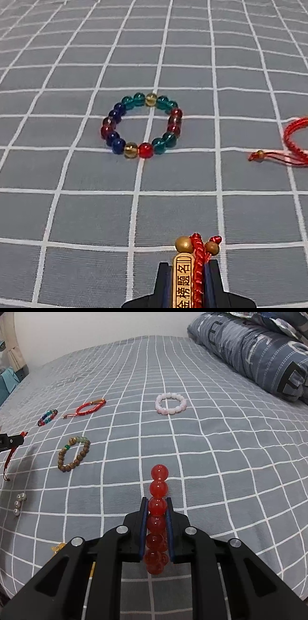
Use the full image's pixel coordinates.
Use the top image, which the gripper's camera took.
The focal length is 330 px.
Q: Where along the depth axis is the gold plate at (184, 300), counting from the camera?
(a) 5.0 cm
(b) 10.1 cm
A: (b) 10.1 cm
Q: Of the point at (151, 236) and the checked bedsheet at (28, 166), which lies nearer to the camera?
(a) the point at (151, 236)
(b) the checked bedsheet at (28, 166)
A: (a) the point at (151, 236)
Q: So how far away from us is the point at (281, 242) in this picture?
(a) 11.3 cm
(b) 17.2 cm
A: (b) 17.2 cm
Q: Could you estimate how far the point at (101, 243) is from the camera?
(a) 17.5 cm
(b) 35.1 cm
A: (a) 17.5 cm
Q: Estimate the distance that separates the point at (101, 243) and the gold plate at (184, 300).
(a) 17.6 cm
(b) 8.4 cm
A: (b) 8.4 cm
